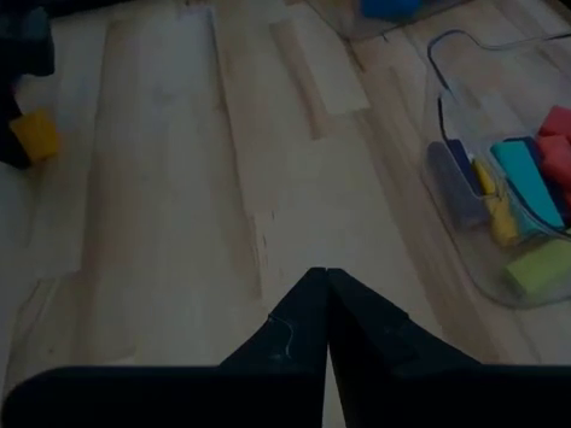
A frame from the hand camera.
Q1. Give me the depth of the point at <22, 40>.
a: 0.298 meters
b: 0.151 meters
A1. a

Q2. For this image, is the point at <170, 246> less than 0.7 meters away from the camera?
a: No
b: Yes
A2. b

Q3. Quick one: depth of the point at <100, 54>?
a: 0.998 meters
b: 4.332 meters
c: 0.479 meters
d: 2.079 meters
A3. c

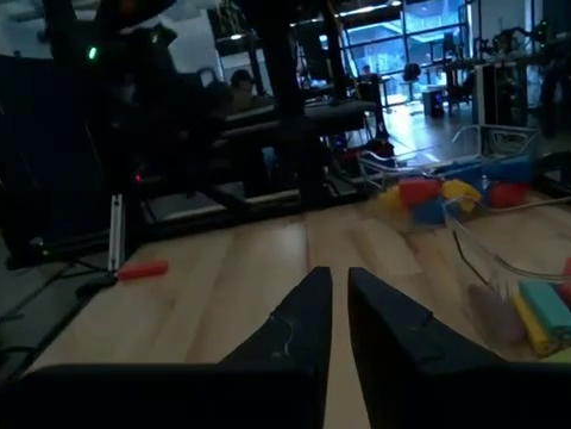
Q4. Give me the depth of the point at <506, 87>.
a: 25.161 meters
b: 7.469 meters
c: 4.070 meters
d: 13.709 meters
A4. c

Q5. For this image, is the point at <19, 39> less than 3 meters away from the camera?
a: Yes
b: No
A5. b

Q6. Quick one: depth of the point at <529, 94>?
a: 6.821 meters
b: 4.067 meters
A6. b

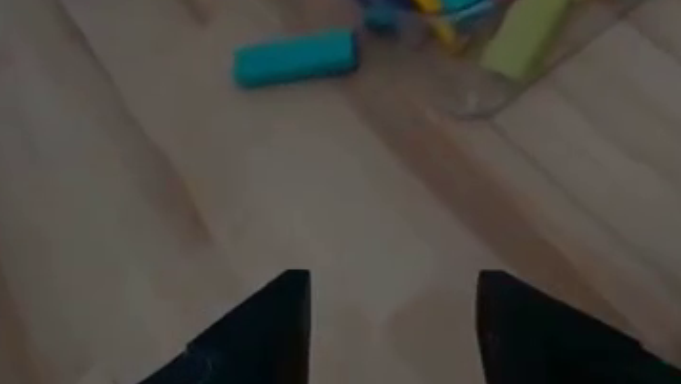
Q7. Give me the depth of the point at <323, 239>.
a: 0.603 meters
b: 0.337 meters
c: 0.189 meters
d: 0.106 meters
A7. b

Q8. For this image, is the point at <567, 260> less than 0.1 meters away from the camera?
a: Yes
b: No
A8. b

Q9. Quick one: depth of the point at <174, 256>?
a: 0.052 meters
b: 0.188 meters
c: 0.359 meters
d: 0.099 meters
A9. c

